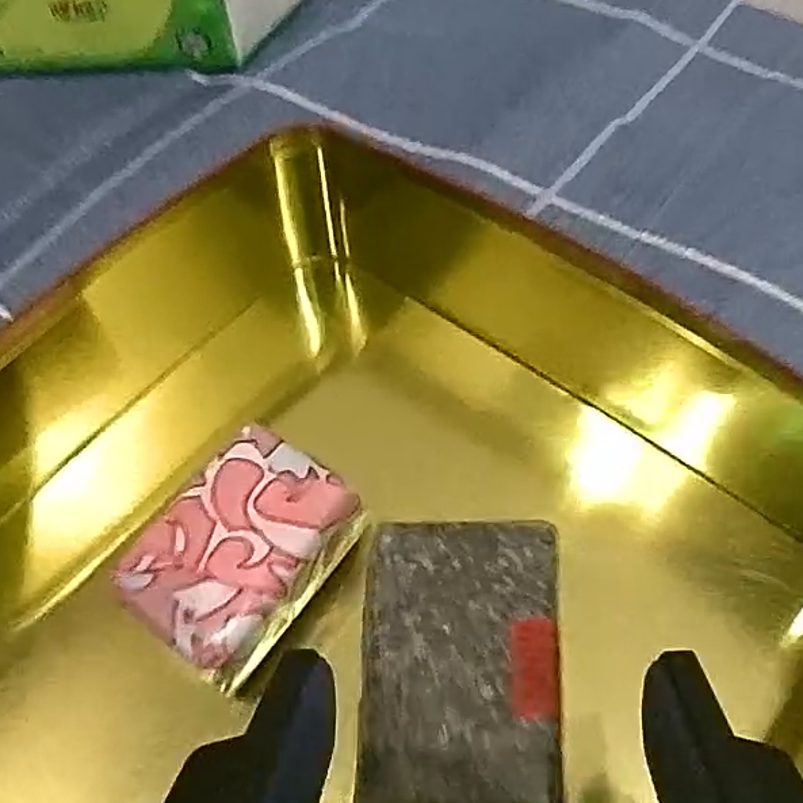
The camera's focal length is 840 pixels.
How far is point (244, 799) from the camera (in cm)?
8.3
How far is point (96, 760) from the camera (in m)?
0.155
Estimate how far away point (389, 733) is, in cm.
13.5
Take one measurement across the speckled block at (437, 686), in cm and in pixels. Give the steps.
True size ≈ 3.4 cm
Endpoints: (363, 686), (558, 686)
Size in pixels = 558 - 363 = 195 px
